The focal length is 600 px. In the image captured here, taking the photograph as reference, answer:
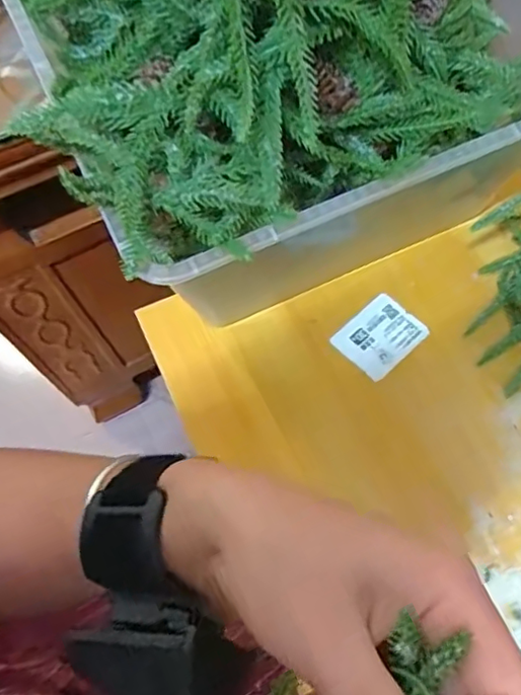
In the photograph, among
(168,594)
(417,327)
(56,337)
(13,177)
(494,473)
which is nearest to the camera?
(168,594)

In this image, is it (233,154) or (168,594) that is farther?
(233,154)

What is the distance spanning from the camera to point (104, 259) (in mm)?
721

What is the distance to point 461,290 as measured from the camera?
0.450m

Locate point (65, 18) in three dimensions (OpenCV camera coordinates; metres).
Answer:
(-0.109, -0.190, 0.389)

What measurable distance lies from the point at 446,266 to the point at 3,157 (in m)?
0.377

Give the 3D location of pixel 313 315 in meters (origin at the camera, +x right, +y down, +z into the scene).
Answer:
(0.043, -0.022, 0.449)

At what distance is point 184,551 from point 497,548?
23.3 cm

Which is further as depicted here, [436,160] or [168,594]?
[436,160]

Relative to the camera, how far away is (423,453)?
0.393m

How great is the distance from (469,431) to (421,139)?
191mm

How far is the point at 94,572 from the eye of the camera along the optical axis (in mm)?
230

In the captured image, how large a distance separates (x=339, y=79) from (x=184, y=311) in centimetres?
20.6

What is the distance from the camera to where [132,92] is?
30.3 centimetres

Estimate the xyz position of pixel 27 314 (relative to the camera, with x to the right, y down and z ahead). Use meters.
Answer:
(-0.260, -0.033, 0.744)

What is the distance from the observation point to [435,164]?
1.088 ft

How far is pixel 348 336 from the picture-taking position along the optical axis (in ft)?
1.436

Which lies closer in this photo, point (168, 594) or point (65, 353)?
point (168, 594)

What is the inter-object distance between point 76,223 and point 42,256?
52 millimetres

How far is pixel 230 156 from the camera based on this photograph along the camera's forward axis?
31.4 cm

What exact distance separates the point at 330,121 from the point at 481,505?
24.9 cm

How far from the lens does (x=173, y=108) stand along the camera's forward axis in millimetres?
306

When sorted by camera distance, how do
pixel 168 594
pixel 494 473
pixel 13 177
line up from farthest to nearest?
pixel 13 177
pixel 494 473
pixel 168 594
